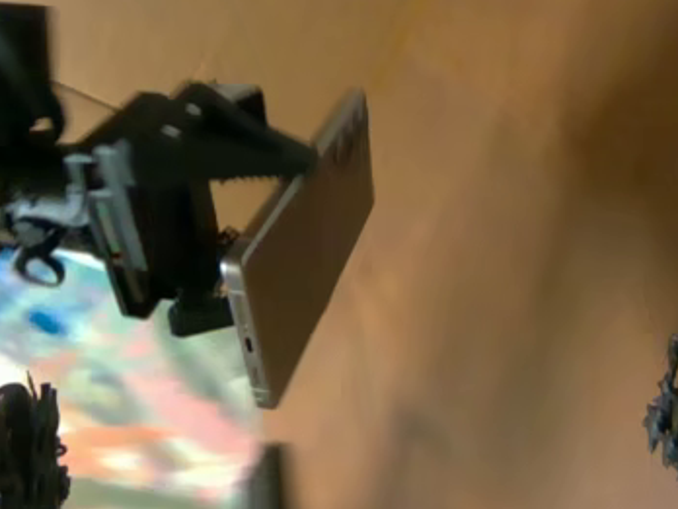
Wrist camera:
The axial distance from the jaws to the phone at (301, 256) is 15.8 cm.
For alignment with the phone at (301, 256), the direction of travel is left.
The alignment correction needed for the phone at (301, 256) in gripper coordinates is 1.6 cm to the left and 6.8 cm down.
